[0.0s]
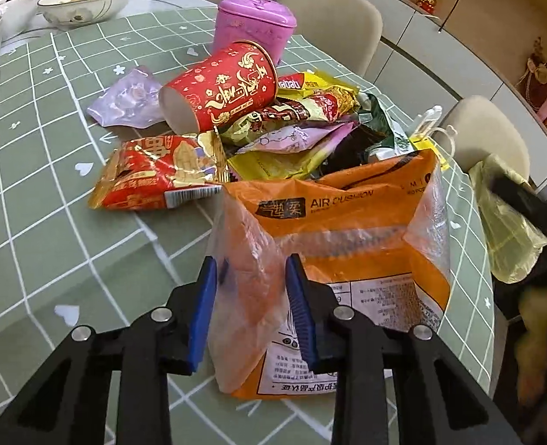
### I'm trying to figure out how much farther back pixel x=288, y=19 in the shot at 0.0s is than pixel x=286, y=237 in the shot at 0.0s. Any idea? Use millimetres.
76mm

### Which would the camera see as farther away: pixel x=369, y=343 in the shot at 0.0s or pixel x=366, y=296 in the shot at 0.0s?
pixel x=366, y=296 in the shot at 0.0s

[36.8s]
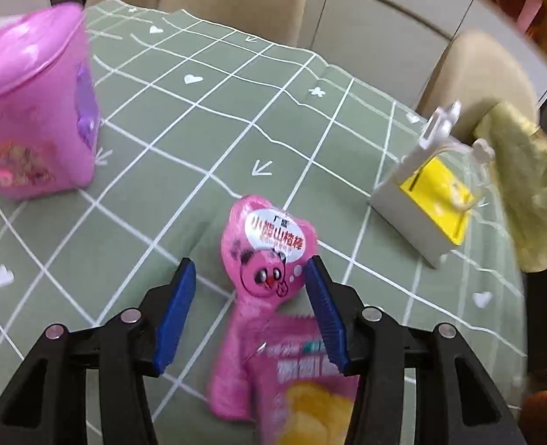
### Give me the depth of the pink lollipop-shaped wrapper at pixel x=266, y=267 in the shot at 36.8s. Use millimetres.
110mm

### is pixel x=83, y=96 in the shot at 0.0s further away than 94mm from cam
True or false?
true

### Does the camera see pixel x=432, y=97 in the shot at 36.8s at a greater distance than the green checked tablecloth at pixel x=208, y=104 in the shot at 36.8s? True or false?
true

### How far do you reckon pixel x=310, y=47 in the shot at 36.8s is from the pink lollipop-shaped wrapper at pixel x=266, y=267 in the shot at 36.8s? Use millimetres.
925mm

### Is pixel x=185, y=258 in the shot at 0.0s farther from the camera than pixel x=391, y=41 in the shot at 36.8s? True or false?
false

